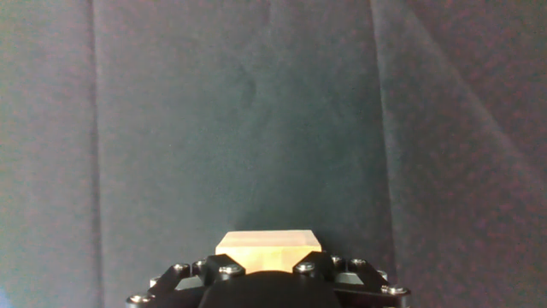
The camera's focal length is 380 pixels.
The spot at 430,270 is 0 in above the table.
